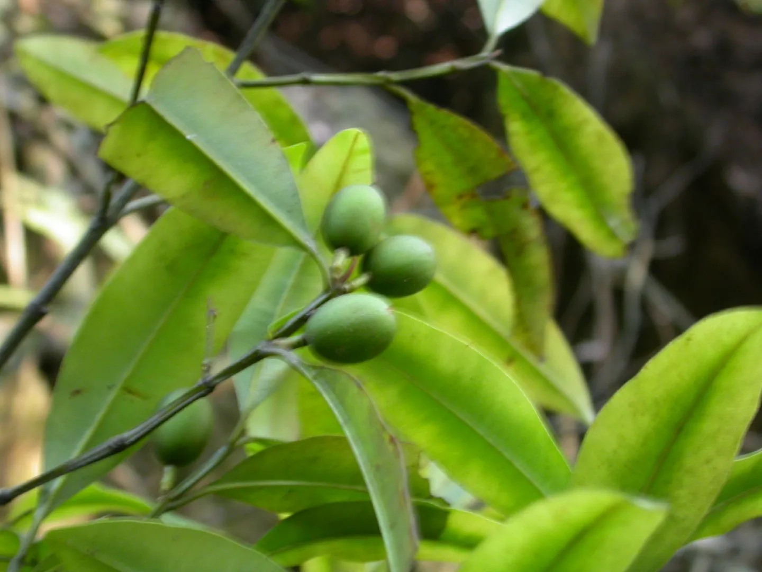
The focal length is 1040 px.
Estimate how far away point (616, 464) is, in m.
0.172
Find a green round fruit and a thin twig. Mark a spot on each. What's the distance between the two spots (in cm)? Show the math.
Green round fruit: pixel (351, 329), depth ≈ 16.1 cm
Thin twig: pixel (369, 78), depth ≈ 20.9 cm
Gap across the image ≈ 4.8 cm
Depth gap = 20.9 - 16.1 = 4.8 cm
Straight-line distance = √(gap across the image² + depth gap²) = √(4.8² + 4.8²) = 6.8 cm
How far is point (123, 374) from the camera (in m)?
0.202
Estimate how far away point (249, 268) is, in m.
0.200
